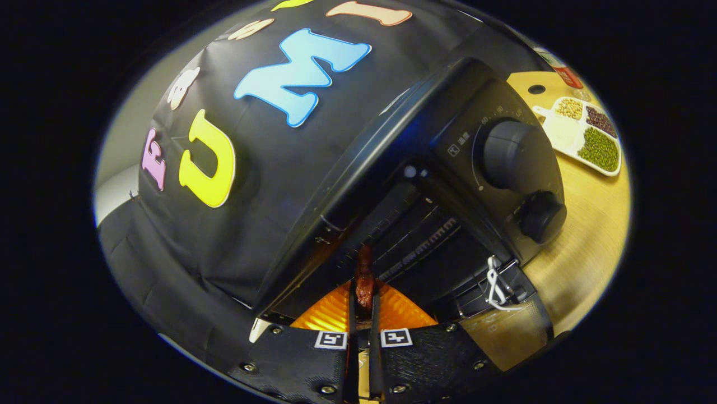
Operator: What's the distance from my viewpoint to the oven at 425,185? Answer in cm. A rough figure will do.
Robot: 7 centimeters
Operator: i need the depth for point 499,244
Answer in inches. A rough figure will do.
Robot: 4 inches
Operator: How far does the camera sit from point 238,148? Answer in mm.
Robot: 406 millimeters
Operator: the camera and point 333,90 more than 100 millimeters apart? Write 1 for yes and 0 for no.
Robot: 1
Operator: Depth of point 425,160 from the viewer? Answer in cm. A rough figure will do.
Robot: 6 centimeters
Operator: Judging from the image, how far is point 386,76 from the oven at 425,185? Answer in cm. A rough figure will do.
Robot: 41 centimeters
